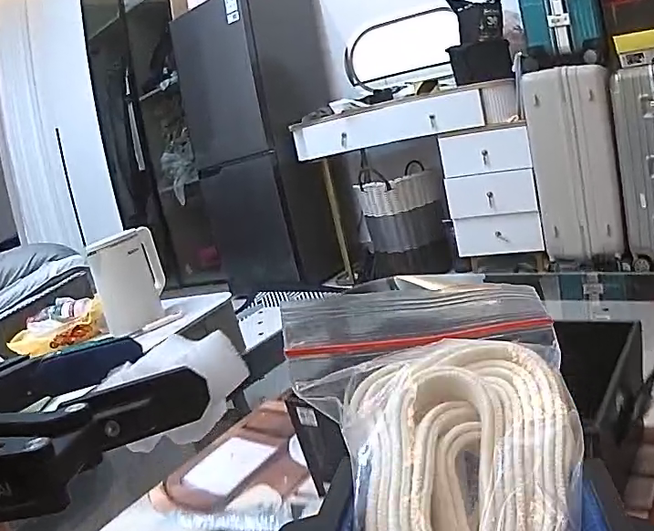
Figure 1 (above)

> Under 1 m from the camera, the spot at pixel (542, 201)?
no
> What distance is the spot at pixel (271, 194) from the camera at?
around 2.51 m
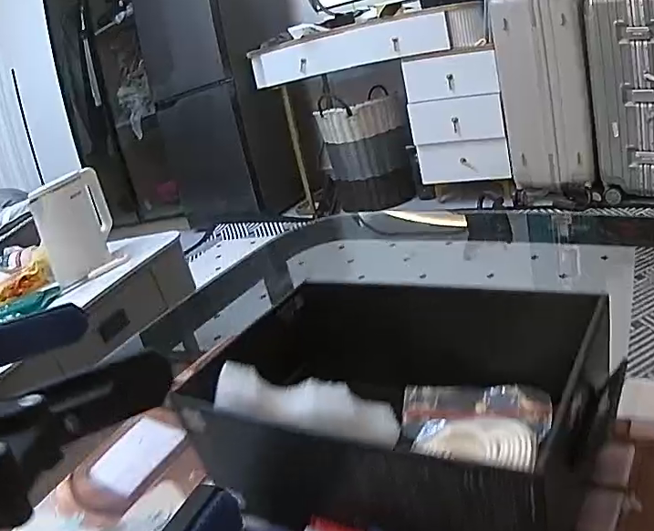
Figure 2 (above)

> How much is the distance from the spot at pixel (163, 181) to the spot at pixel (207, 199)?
around 0.37 m
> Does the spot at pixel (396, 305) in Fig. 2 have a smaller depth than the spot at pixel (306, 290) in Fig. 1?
yes
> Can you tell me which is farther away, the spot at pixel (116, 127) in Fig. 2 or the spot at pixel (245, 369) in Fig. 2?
the spot at pixel (116, 127) in Fig. 2
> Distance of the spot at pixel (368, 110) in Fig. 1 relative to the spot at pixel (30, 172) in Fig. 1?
around 2.59 m
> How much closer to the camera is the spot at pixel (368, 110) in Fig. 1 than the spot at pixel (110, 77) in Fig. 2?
0.56 m
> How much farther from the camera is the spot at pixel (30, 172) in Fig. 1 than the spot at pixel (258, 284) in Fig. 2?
2.87 m
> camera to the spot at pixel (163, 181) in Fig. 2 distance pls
around 2.84 m
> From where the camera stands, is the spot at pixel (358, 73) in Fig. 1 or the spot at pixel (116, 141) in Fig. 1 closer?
the spot at pixel (358, 73) in Fig. 1
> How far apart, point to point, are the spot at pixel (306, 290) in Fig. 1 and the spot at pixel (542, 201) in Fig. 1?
around 1.15 m
